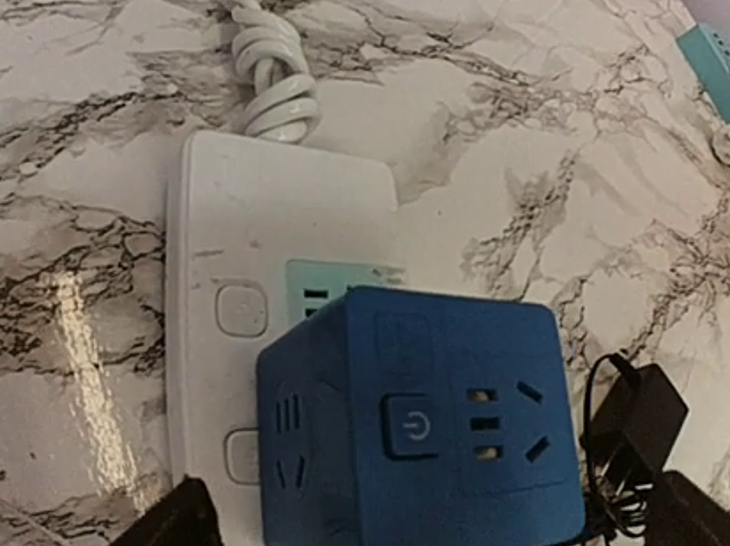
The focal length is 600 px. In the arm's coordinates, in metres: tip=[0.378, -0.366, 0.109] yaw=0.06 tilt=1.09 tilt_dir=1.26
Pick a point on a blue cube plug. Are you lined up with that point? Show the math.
Blue cube plug: pixel (419, 424)
Where the gripper would land if lowered vertically: (394, 514)
Gap right in the image ≈ 0.005 m
Gap up in the image ≈ 0.018 m
Image right, in the arm's axes = (cos(yaw), sin(yaw)) = (cos(0.06), sin(0.06)) = (0.998, 0.060)
Image up, in the arm's axes = (-sin(yaw), cos(yaw)) = (-0.060, 0.998)
Move = gap right × image right + gap up × image up = 0.005 × (0.998, 0.060) + 0.018 × (-0.060, 0.998) = (0.004, 0.018) m
Target = tip + move = (0.378, -0.366) + (0.004, 0.018) = (0.382, -0.348) m
Length of the move = √(0.004² + 0.018²) = 0.018 m
Lined up (within 0.02 m)? 0.018 < 0.02, so yes
